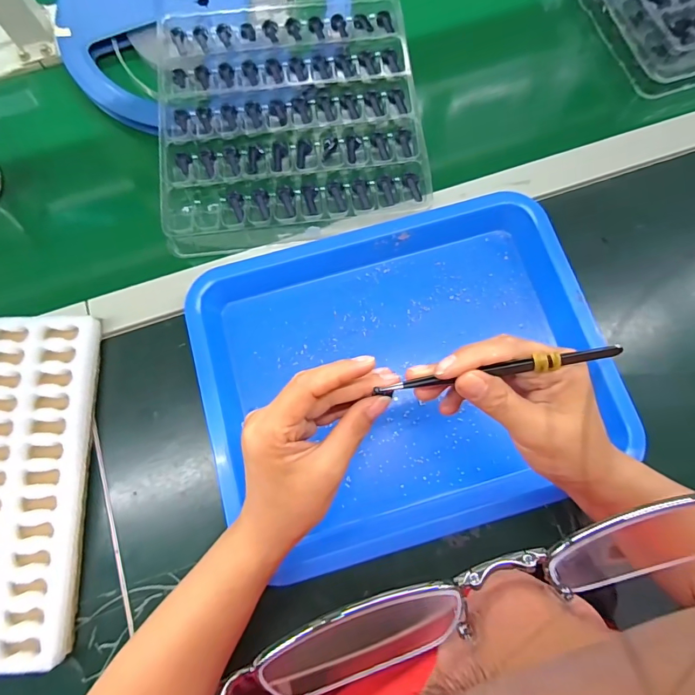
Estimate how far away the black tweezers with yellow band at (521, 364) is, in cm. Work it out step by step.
Opposite edges: (390, 388), (623, 349)
True size ≈ 13.4 cm
Size in the image = sqrt((623 - 390)^2 + (388 - 349)^2) = 236 px
Focal length ≈ 430 px
Depth = focal length * true size / size in the image = 430 * 13.4 / 236 = 24.4 cm
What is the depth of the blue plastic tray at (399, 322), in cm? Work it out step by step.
Opposite edges: (211, 448), (600, 327)
True size ≈ 34.9 cm
Size in the image = sqrt((600 - 211)^2 + (448 - 327)^2) = 407 px
Depth = focal length * true size / size in the image = 430 * 34.9 / 407 = 36.9 cm
